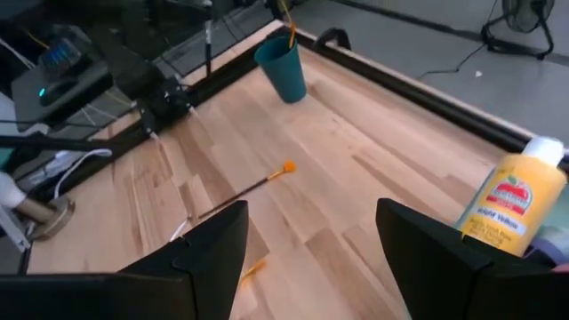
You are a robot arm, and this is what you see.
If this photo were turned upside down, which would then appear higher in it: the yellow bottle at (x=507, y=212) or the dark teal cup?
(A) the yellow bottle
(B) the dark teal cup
A
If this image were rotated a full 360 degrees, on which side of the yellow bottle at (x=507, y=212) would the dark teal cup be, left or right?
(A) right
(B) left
B
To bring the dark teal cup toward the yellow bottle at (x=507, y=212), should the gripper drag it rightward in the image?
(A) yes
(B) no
A
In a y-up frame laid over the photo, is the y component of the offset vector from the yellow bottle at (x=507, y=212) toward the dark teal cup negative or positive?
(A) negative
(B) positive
B
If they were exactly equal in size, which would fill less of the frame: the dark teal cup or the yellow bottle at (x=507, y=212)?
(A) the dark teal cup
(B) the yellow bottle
A
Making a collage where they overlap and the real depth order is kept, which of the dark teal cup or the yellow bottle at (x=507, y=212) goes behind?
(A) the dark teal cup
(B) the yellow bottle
A
